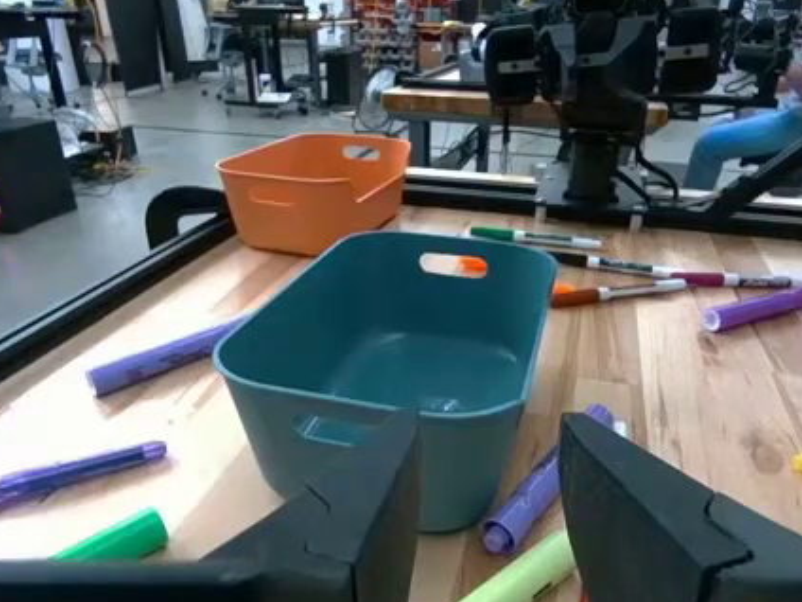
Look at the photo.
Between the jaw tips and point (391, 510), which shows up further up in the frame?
The jaw tips
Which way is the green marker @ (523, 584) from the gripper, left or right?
Right
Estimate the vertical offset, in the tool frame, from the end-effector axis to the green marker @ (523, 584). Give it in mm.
126 millimeters down
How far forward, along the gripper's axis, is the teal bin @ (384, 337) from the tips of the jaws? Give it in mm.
317 millimeters
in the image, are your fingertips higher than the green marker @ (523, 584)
Yep
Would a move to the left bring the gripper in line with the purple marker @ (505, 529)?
Nope
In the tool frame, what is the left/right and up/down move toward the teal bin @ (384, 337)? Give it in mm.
54 millimeters left; 96 millimeters down
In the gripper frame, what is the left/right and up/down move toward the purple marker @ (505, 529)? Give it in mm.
17 millimeters right; 121 millimeters down
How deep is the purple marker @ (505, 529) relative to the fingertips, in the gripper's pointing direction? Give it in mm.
135 millimeters
